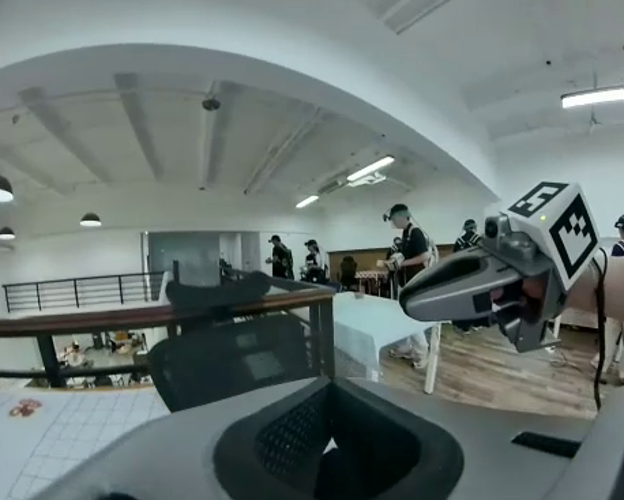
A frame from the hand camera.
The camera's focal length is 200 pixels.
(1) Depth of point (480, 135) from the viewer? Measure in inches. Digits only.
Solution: 95.0
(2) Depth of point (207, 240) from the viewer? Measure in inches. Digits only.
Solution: 251.2
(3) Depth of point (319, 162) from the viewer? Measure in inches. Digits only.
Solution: 190.9
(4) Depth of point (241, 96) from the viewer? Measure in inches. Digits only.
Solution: 107.2
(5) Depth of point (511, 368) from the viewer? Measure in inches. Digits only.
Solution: 56.0
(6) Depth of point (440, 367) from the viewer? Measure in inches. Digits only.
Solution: 70.2
